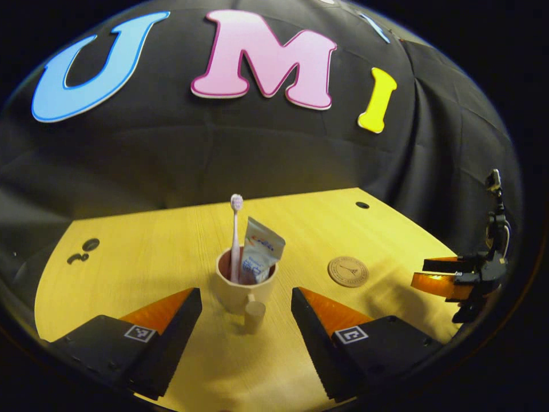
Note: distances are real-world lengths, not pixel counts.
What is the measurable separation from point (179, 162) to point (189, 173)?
42 mm

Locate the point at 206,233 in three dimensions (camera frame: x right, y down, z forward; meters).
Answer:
(-0.152, 0.069, 0.385)

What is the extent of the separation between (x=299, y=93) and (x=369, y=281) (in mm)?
492

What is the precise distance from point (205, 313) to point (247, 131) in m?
0.412

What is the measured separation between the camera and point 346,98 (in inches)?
17.01

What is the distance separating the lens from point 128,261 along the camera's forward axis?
25.6 centimetres

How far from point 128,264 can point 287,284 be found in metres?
0.302

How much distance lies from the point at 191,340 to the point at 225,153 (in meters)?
0.417

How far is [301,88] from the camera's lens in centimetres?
35.8

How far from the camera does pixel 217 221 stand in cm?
43.1

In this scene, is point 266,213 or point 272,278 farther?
point 266,213

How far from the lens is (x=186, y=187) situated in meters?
0.415

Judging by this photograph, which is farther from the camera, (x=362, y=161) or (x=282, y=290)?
(x=362, y=161)

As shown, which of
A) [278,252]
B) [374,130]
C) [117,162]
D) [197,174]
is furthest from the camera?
[374,130]

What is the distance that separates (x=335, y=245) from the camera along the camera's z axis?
1.293 feet

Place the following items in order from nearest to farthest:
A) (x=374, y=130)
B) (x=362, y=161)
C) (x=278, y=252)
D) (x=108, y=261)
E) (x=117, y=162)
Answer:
(x=278, y=252) < (x=108, y=261) < (x=117, y=162) < (x=374, y=130) < (x=362, y=161)

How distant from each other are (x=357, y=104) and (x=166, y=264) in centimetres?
70.8

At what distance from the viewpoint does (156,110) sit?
253 millimetres

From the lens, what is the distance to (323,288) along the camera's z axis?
11.10 inches

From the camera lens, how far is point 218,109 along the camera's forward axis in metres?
0.317

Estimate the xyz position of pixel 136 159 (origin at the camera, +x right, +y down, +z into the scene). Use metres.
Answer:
(-0.292, -0.117, 0.302)

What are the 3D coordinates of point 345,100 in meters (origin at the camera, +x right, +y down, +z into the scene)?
(0.224, -0.353, 0.434)

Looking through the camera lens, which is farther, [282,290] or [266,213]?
[266,213]
